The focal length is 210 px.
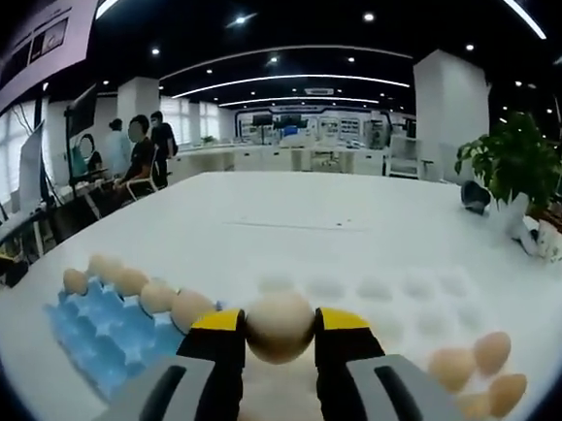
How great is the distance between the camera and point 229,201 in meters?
0.579

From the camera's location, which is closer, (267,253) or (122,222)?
(267,253)

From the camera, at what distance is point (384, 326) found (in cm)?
17.1

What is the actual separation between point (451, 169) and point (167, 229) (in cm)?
218.2

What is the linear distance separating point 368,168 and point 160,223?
2.528 meters

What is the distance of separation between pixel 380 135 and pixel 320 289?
10.787 ft

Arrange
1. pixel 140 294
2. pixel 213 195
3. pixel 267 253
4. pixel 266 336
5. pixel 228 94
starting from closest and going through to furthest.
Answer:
pixel 266 336 → pixel 140 294 → pixel 267 253 → pixel 213 195 → pixel 228 94

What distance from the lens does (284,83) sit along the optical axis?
15.748ft

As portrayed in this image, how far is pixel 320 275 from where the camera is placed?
26.5 centimetres

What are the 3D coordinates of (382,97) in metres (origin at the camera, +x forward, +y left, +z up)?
(4.653, -2.891, 3.226)

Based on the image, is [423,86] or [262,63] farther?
[262,63]

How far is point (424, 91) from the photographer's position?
246.3 centimetres

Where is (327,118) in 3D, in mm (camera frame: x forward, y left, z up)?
(4857, -1210, 2389)

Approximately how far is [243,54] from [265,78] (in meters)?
1.193

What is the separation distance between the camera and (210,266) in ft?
0.944

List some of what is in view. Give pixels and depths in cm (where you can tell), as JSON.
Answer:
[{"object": "white tray", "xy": [423, 299], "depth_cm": 19.5}, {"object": "blue egg tray", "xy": [101, 328]}]

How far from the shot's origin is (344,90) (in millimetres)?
4736

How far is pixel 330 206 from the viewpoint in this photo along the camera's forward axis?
0.517 metres
